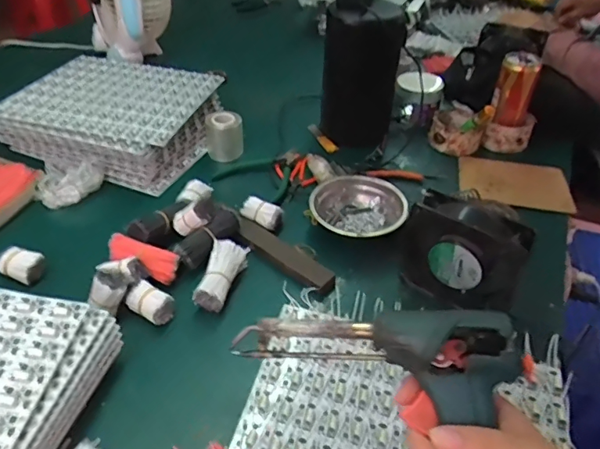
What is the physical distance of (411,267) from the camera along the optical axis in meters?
0.604

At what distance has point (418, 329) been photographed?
321 mm

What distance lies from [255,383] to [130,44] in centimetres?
81.8

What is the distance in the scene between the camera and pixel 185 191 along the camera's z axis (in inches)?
27.22

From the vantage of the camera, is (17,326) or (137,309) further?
(137,309)

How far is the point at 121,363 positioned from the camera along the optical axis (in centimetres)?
51.1

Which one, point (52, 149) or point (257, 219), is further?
point (52, 149)

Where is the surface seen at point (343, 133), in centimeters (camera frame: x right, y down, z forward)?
(7.3, -15.7, 83.9)

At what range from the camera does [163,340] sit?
0.542 metres

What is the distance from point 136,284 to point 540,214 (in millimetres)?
550

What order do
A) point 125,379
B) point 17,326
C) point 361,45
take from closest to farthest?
1. point 17,326
2. point 125,379
3. point 361,45

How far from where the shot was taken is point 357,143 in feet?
2.731

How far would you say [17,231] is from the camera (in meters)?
0.672

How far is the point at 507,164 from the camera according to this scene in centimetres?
79.2

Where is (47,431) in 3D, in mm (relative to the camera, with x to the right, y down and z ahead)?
(-205, 168, 396)

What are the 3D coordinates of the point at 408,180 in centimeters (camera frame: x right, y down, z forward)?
(17.0, -6.9, 77.6)

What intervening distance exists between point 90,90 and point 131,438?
1.994 feet

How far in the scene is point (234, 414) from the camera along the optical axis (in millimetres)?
470

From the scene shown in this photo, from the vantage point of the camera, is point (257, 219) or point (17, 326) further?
point (257, 219)

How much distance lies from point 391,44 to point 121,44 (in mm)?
599

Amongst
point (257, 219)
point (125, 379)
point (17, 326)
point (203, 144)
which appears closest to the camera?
point (17, 326)

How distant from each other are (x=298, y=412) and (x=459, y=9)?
5.012 feet

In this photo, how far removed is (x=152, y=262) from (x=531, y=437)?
0.430m
